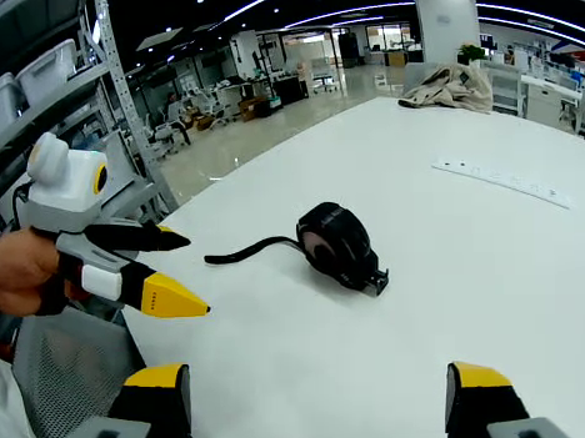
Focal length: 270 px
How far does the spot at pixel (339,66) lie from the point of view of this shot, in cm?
about 566.0 cm
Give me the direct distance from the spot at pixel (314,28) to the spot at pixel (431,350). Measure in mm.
about 7096 mm
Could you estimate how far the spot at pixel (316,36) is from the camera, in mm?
about 5438 mm
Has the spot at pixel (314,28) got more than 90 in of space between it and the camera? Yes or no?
yes
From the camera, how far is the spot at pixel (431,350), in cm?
about 20.3 cm
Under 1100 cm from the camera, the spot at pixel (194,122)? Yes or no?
yes
